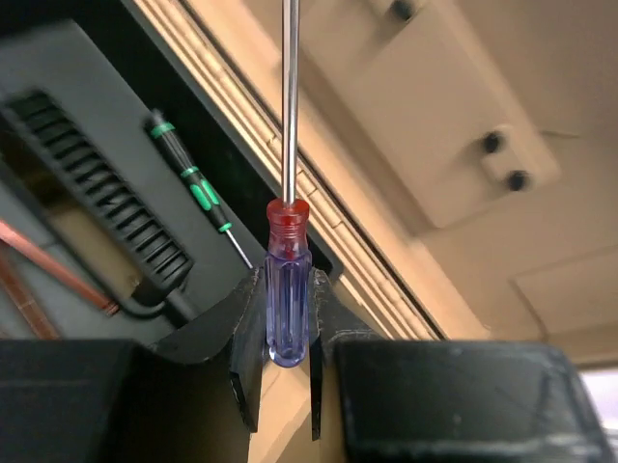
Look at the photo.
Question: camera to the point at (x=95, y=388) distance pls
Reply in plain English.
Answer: The point at (x=95, y=388) has a depth from the camera of 32 mm.

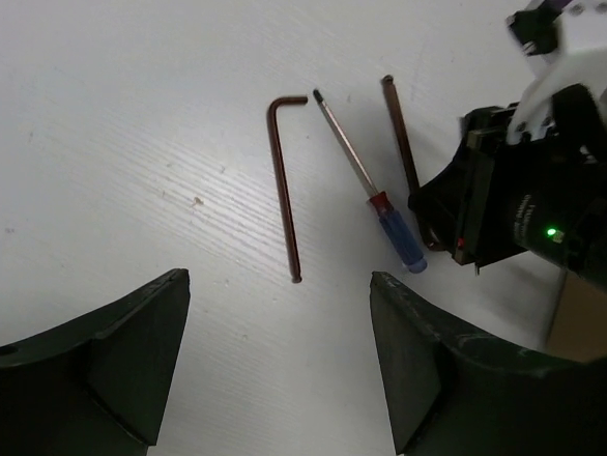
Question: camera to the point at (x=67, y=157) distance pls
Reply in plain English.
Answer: The point at (x=67, y=157) has a depth from the camera of 267 mm.

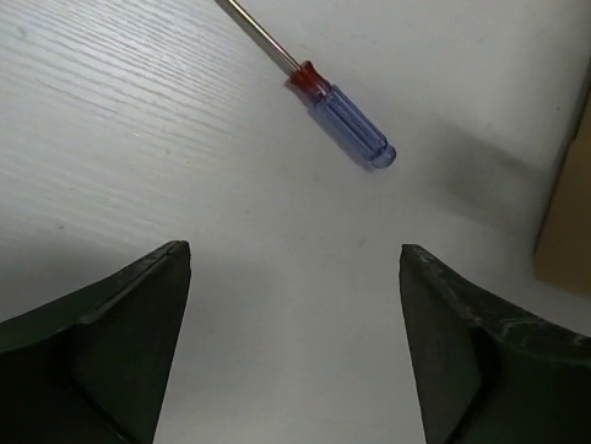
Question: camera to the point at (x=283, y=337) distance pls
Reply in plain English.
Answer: The point at (x=283, y=337) has a depth from the camera of 272 mm.

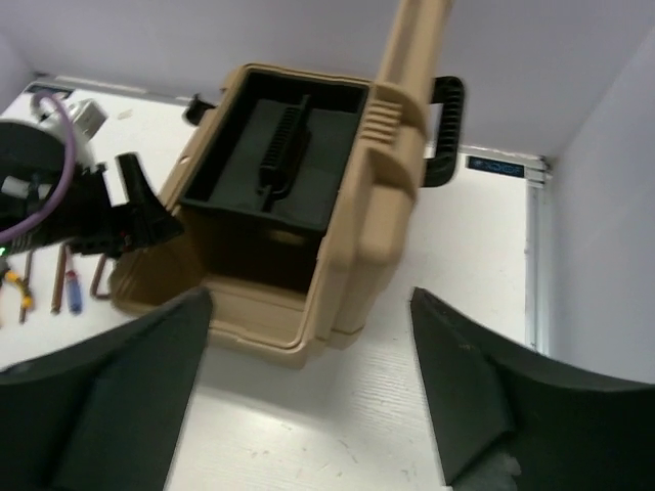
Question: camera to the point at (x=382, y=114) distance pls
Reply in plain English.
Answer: The point at (x=382, y=114) has a depth from the camera of 254 mm.

